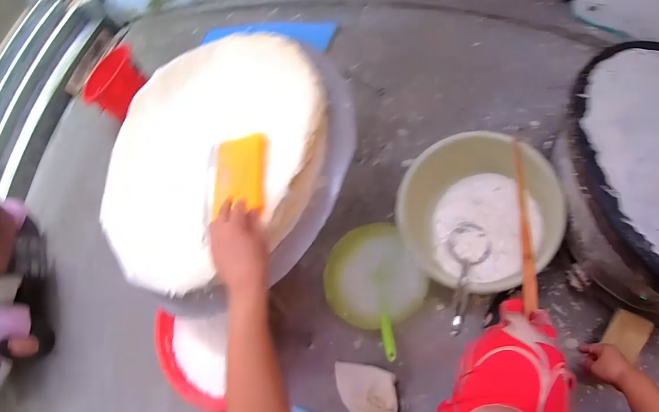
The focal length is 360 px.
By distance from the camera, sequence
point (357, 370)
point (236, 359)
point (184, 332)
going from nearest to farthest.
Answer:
point (236, 359)
point (357, 370)
point (184, 332)

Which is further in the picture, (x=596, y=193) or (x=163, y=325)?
(x=163, y=325)

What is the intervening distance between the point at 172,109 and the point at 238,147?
208 millimetres

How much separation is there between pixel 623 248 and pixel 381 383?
0.54 metres

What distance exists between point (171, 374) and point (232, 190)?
1.926 feet

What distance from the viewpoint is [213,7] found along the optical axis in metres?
1.51

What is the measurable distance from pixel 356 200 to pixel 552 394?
0.68 meters

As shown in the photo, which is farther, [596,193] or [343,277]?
[343,277]

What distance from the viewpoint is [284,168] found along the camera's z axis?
0.53 m

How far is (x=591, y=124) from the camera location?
1.552 feet

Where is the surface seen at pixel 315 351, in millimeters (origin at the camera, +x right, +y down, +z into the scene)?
(-43, 335, 785)

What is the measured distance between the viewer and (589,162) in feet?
1.51

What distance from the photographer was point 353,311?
0.72m

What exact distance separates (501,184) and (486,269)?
0.21 m

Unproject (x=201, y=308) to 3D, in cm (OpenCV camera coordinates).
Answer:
(-23.7, 17.6, 59.1)

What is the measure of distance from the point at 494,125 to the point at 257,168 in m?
0.65

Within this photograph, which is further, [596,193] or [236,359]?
[596,193]

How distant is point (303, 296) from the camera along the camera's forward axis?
0.83 m

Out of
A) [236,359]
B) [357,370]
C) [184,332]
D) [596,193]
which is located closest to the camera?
[236,359]

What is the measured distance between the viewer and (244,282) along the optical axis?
407 millimetres

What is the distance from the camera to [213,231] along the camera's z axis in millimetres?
443

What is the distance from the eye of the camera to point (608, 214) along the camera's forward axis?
0.42m

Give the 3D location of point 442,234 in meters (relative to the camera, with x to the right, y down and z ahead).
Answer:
(0.254, 0.064, 0.769)
